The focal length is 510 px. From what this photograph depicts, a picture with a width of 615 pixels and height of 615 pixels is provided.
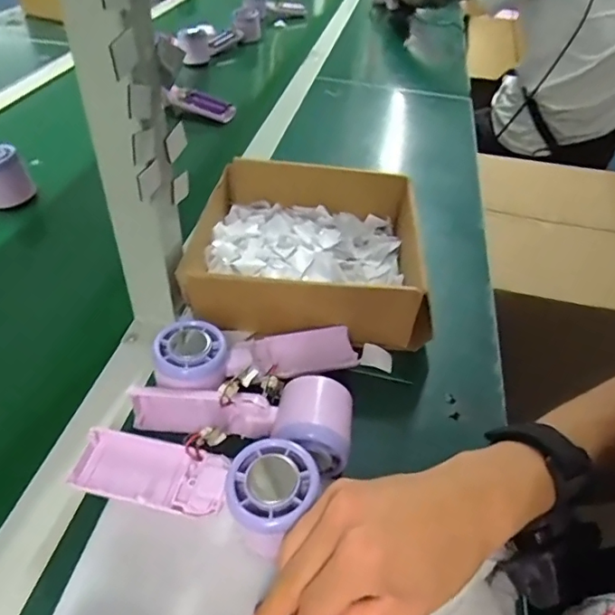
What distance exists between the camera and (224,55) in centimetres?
103.9

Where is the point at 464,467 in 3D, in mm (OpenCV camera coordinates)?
(91, 93, 297)

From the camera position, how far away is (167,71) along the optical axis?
1.176ft

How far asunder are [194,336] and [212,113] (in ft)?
1.701

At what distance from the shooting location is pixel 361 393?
43.1 cm

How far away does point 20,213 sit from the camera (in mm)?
627

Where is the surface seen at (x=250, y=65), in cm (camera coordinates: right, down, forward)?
(-12.3, -52.8, 111.4)

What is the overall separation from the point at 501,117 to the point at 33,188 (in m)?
1.015

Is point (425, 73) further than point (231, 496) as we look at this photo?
Yes

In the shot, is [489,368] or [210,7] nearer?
[489,368]

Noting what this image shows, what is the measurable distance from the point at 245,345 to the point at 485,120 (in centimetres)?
104.9

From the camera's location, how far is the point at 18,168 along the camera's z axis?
0.593 metres

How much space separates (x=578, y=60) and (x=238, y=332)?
1.038 metres

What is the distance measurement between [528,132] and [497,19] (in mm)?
457

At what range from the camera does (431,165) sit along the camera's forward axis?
70.8cm

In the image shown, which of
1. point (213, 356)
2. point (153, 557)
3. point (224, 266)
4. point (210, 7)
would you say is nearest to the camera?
point (153, 557)

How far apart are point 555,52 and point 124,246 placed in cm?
114.1

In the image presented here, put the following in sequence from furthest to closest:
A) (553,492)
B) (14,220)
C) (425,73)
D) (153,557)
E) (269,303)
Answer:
(425,73)
(14,220)
(269,303)
(153,557)
(553,492)

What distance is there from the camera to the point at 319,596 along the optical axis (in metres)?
0.243

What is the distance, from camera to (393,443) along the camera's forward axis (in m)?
0.402

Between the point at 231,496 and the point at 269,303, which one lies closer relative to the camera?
the point at 231,496

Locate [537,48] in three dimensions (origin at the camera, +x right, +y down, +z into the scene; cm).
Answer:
(53.1, -59.8, 117.7)

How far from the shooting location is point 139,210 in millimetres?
389
